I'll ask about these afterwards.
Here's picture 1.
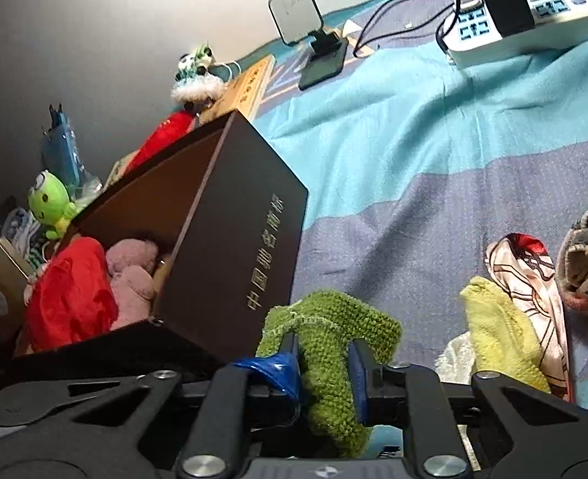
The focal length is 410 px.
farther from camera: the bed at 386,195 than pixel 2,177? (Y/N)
N
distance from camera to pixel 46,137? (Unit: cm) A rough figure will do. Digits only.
89
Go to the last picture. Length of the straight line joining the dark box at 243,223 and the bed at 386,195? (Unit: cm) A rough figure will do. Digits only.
12
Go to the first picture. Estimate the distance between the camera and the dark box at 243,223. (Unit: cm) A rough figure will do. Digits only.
30
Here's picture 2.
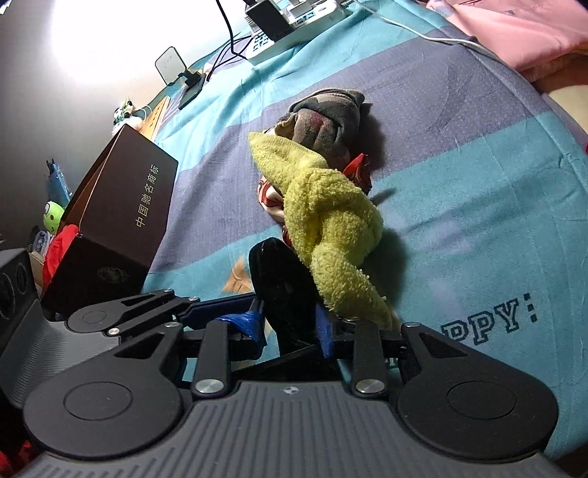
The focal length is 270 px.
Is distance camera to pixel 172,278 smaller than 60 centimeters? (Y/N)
Y
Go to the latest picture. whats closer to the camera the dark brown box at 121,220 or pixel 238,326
pixel 238,326
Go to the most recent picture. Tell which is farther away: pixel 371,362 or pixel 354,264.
pixel 354,264
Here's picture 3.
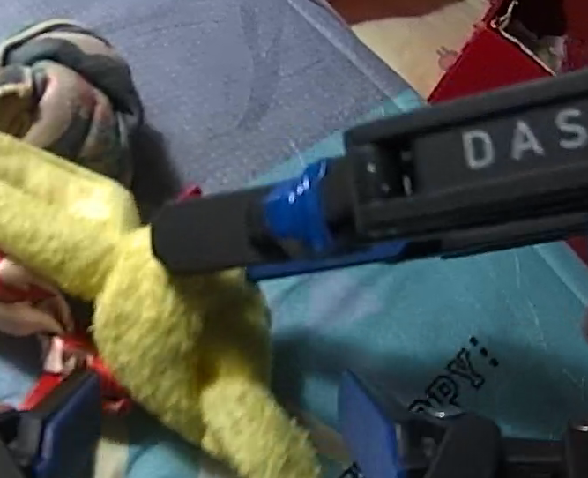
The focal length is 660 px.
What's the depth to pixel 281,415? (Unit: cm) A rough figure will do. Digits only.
18
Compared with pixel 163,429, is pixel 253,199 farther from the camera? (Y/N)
N
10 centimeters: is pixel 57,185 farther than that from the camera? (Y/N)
Y
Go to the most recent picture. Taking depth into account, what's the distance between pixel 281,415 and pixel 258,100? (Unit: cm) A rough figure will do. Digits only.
16
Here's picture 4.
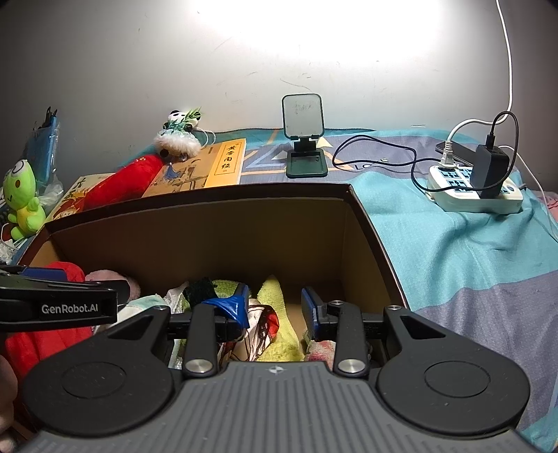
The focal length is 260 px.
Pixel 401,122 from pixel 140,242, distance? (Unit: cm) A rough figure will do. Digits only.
56
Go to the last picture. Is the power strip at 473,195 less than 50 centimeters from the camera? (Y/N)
Y
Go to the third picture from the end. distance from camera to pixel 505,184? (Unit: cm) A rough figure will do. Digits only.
13
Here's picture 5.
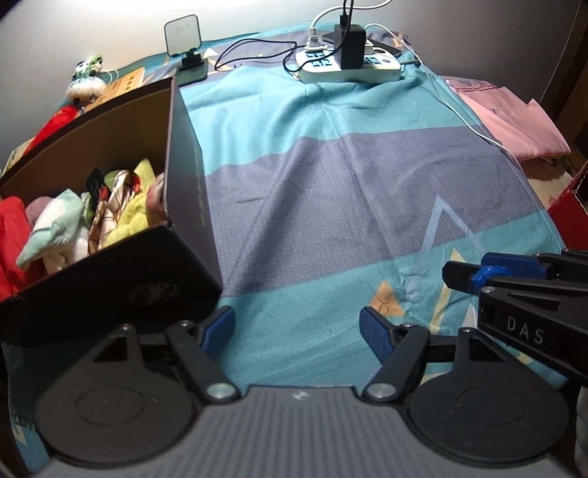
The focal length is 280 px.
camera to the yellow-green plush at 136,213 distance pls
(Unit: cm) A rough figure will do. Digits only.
23
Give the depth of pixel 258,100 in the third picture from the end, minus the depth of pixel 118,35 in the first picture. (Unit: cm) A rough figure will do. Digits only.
-42
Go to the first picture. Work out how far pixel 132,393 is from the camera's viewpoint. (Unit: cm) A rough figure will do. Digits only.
8
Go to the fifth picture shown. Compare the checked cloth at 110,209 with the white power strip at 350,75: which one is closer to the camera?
checked cloth
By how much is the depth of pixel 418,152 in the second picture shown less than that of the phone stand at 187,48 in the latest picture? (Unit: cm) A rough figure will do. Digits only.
21
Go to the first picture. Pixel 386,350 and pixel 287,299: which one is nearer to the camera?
pixel 386,350
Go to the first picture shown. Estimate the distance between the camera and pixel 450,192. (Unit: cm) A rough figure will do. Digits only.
29
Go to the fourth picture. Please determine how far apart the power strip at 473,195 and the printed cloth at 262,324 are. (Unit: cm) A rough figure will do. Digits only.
33
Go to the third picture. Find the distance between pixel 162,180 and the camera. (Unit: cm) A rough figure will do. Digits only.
25
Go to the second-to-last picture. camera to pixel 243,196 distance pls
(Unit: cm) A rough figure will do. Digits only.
21
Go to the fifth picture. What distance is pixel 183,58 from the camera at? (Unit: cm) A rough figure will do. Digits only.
43
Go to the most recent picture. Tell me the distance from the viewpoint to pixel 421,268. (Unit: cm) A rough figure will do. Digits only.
23
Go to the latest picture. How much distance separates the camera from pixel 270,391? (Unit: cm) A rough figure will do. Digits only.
6
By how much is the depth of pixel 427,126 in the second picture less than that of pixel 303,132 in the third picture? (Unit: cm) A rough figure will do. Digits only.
11
